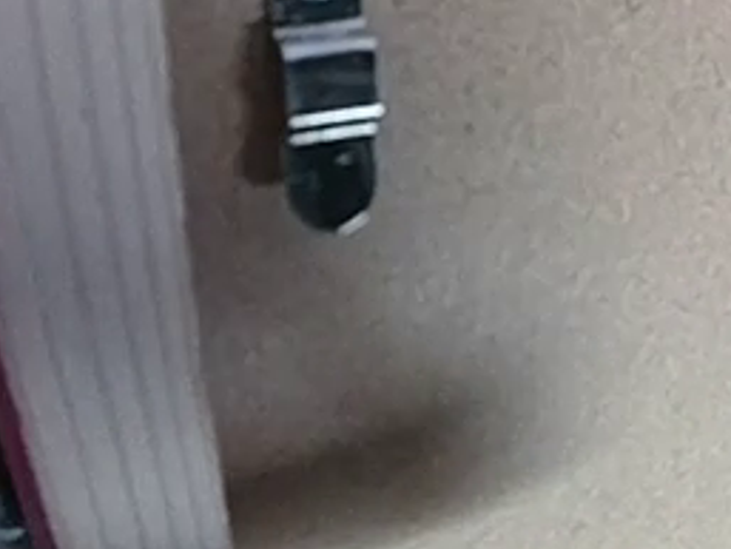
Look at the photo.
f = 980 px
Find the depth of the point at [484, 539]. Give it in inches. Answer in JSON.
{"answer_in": 5.0}
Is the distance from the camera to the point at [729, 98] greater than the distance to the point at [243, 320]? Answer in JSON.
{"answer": true}
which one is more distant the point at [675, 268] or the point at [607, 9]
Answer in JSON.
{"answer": "point at [675, 268]"}
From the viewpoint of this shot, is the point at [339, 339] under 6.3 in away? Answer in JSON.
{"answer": true}
